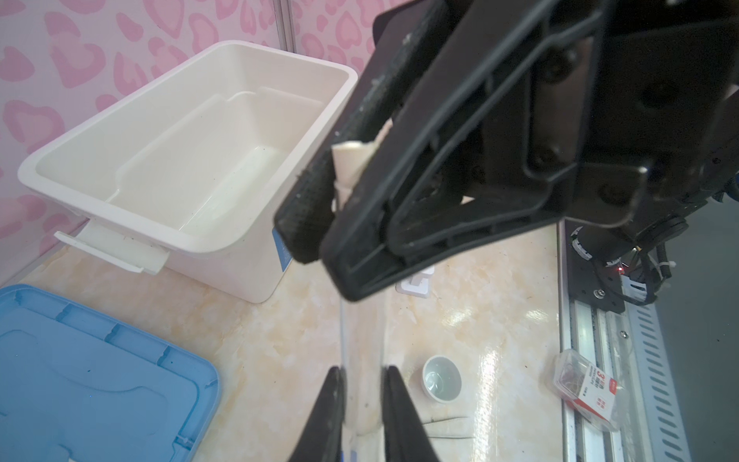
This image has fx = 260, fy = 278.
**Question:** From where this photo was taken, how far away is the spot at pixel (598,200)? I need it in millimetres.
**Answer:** 80

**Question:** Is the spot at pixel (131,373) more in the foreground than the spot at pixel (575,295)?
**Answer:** Yes.

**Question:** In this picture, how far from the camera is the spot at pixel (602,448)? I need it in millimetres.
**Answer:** 301

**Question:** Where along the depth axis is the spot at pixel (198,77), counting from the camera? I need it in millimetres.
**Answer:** 375

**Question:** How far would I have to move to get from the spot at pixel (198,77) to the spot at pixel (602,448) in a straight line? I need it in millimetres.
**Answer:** 675

